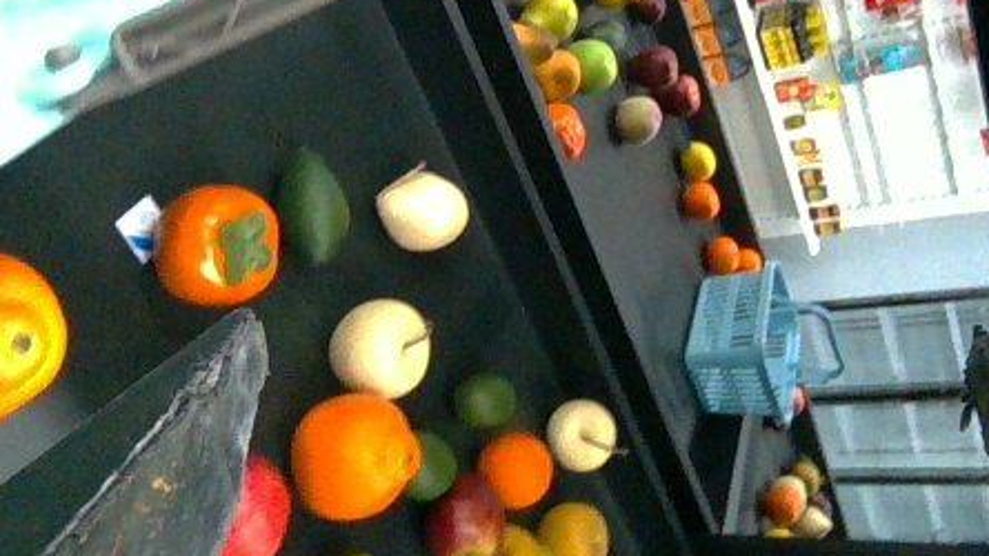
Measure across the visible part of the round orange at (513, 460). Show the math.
Real size ~ 7.7 cm
Edges: (496, 436), (541, 497)
Size in the image = sqrt((541 - 496)**2 + (497 - 436)**2) = 76 px
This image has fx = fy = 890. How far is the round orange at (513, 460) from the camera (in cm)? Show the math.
Distance = focal length * real size / size in the image = 890 * 7.7 / 76 = 90.2 cm
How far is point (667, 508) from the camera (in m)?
1.245
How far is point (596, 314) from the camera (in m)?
1.208
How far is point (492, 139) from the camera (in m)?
0.961
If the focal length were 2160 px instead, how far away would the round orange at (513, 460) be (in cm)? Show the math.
Distance = focal length * real size / size in the image = 2160 * 7.7 / 76 = 218.8 cm
